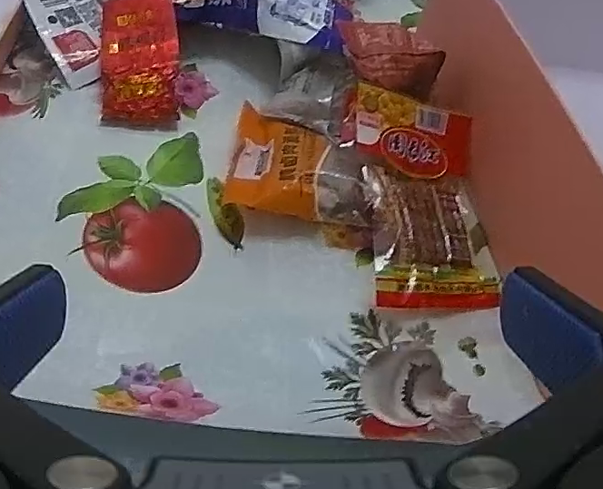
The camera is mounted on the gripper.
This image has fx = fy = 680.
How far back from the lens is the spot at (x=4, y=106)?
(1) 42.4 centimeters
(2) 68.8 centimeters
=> 1
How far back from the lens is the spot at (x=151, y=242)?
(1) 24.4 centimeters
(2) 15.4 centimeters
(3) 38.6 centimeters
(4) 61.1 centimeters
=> 3
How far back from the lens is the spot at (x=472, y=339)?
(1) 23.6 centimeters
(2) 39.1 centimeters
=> 2
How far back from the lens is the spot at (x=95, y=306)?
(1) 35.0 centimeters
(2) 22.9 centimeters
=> 1
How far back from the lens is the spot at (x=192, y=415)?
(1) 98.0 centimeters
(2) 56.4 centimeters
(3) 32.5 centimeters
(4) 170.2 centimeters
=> 3
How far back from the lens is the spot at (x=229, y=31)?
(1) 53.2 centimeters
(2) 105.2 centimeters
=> 1
